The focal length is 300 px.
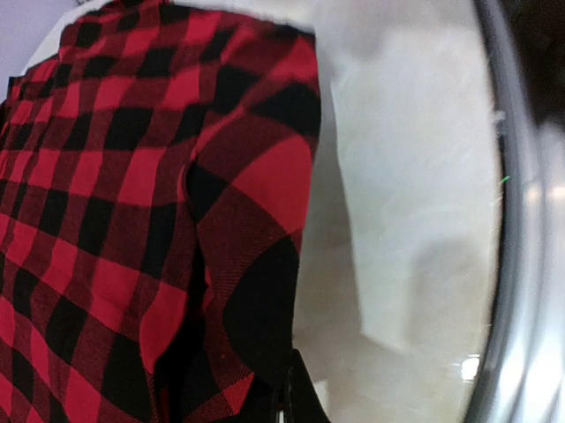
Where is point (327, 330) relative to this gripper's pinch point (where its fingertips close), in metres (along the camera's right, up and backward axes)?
(0.024, -0.011, -0.052)

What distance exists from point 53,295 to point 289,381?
0.661 feet

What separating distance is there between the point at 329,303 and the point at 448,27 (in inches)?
9.22

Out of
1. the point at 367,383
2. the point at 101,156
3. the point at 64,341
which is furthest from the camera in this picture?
the point at 101,156

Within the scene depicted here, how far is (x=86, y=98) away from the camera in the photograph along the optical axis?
0.796 ft

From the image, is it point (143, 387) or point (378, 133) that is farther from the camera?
point (378, 133)

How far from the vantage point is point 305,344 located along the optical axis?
145mm

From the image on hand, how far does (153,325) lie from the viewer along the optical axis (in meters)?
0.15

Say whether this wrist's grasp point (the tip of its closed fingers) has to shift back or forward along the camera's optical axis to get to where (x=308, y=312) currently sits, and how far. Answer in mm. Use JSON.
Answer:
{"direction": "forward", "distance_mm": 58}

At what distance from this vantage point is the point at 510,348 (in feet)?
0.38

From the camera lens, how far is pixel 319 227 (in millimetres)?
164

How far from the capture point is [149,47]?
250 mm

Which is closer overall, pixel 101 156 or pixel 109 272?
pixel 109 272

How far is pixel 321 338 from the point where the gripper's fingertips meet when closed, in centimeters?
5.8

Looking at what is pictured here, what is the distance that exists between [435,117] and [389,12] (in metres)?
0.12

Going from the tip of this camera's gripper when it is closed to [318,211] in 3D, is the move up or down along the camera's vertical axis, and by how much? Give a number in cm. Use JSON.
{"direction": "up", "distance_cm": 5.0}

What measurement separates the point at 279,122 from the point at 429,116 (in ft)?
0.32

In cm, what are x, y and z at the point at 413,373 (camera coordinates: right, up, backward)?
(6.8, -8.5, -12.7)

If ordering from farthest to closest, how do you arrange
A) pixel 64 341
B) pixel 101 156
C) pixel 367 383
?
pixel 101 156 → pixel 64 341 → pixel 367 383

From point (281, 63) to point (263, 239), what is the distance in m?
0.13

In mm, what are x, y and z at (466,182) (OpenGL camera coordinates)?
(109, 14, -152)

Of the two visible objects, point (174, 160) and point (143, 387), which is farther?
point (174, 160)

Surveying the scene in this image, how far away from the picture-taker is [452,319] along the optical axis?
5.16 inches

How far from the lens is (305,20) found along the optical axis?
0.23 m

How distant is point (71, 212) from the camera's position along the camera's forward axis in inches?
7.94

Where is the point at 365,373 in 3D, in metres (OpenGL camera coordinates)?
(0.044, -0.085, -0.133)

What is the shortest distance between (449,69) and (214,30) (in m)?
0.20
